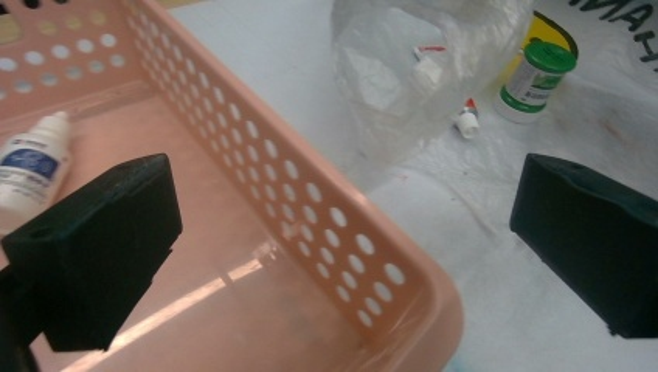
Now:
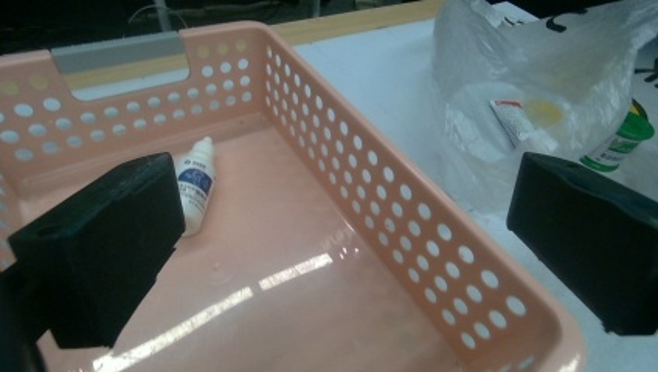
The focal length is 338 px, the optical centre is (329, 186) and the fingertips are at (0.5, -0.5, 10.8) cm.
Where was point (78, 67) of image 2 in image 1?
out of view
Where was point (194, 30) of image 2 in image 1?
out of view
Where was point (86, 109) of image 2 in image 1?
out of view
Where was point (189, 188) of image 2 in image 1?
[15, 173]
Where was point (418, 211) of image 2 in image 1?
[309, 194]
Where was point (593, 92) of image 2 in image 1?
[488, 6]
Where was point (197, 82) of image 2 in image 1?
[38, 44]
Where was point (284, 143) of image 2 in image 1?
[173, 116]
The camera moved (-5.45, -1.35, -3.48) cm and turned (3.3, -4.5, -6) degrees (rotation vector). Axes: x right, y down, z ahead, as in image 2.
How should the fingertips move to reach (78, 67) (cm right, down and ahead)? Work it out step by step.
In image 1: out of view, so can't triangulate
Depth by eye ≈ 21.9 cm
Right of the camera ≈ -16.5 cm
Down from the camera ≈ -7.8 cm
Offset = (right, down, depth) − fingertips = (-16.5, -7.8, 21.9) − (0.5, -0.5, 10.8) = (-17.0, -7.3, 11.1) cm
If I closed now, would that point be between the fingertips? no
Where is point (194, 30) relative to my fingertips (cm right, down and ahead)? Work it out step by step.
In image 1: out of view, so can't triangulate
Depth by eye ≈ 24.8 cm
Right of the camera ≈ -10.0 cm
Down from the camera ≈ -11.6 cm
Offset = (right, down, depth) − fingertips = (-10.0, -11.6, 24.8) − (0.5, -0.5, 10.8) = (-10.5, -11.1, 14.0) cm
If I closed now, would that point be between the fingertips? no
